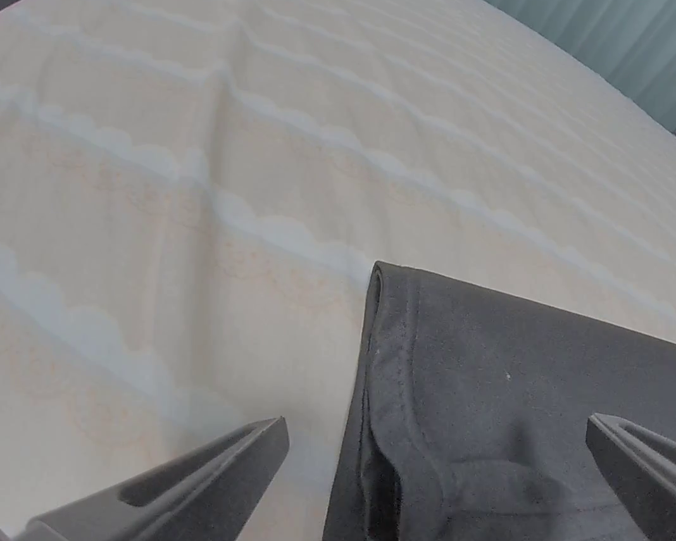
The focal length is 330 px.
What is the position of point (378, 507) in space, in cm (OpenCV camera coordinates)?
(0.8, 7.3, 8.8)

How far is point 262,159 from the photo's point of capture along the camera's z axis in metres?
0.16

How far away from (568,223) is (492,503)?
0.20m

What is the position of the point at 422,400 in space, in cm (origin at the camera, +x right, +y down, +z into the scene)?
(2.9, 4.8, 11.3)

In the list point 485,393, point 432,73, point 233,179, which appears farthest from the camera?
point 432,73

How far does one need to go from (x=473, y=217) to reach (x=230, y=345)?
0.469ft

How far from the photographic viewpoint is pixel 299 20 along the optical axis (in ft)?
0.89

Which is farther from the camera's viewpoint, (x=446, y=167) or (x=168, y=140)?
(x=446, y=167)

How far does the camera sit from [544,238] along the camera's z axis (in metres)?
0.18

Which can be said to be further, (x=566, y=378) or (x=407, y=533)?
(x=566, y=378)

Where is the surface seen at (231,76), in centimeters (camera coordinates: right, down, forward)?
(-7.3, -12.0, 19.2)

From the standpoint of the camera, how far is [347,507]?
3.52 inches

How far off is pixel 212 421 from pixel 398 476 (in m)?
0.06

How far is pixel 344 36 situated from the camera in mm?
274

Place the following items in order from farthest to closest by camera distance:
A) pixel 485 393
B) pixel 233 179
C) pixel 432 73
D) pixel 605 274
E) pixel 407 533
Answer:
1. pixel 432 73
2. pixel 605 274
3. pixel 233 179
4. pixel 485 393
5. pixel 407 533

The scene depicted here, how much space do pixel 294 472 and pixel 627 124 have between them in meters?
0.84

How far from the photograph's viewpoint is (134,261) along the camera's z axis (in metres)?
0.12

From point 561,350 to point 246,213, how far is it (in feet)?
0.53

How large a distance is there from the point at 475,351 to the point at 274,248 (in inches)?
3.66

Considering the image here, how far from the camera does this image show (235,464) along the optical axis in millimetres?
73

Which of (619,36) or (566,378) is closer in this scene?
(566,378)

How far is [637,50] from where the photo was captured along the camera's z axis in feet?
2.71

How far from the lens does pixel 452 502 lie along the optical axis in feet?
0.30
